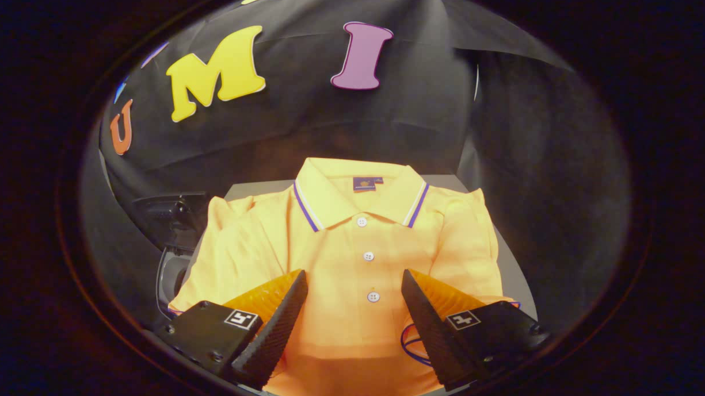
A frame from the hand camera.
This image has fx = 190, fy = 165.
The depth at pixel (216,181) is 56.4 cm.
The photo places pixel (460,218) at a depth of 16.4 cm.
Relative to the camera, pixel (258,216) sits at a depth of 17.6 cm.
Pixel (258,216) lies at a distance from pixel (216,181) of about 58.2 cm.
For pixel (423,152) versus pixel (513,211), closer to the camera is pixel (513,211).
A string stretched from pixel (423,152) to pixel (460,218) would measure 45.7 cm.
A straight line from pixel (477,126) to pixel (320,100) would be 47.6 cm long.
